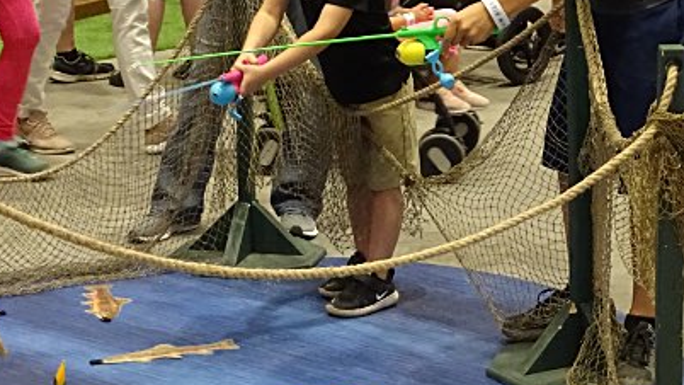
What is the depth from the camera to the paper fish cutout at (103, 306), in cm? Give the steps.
Edges: (85, 290), (120, 313)
True span across the line of sight ≈ 10.8 cm
Span in the image = √((120 − 85)² + (313 − 290)²) = 42 px
Focal length ≈ 1730 px
Depth = focal length × true span ÷ span in the image = 1730 × 10.8 ÷ 42 = 444.9 cm
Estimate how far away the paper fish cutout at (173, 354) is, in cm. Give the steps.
Edges: (90, 362), (238, 344)
True span across the line of sight ≈ 35.4 cm
Span in the image = √((238 − 90)² + (362 − 344)²) = 149 px
Depth = focal length × true span ÷ span in the image = 1730 × 35.4 ÷ 149 = 411.0 cm
